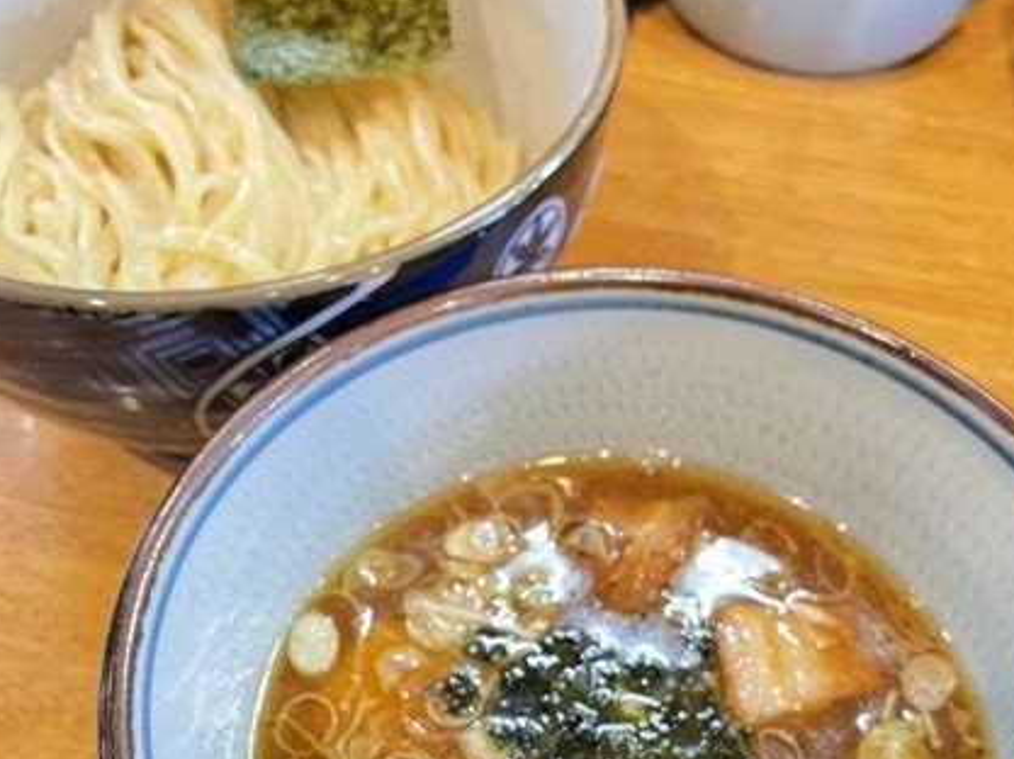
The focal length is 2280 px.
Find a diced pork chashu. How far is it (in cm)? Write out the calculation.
Position in the image: (789, 660)
Opposite edges: (718, 655), (881, 672)
Span in pixels = √((881 − 718)² + (672 − 655)²) = 164 px
Actual span ≈ 2.7 cm
Depth = focal length × actual span ÷ span in pixels = 2280 × 2.7 ÷ 164 = 37.5 cm
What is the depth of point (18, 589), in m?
0.397
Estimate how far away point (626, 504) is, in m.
0.388
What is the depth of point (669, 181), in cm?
46.6
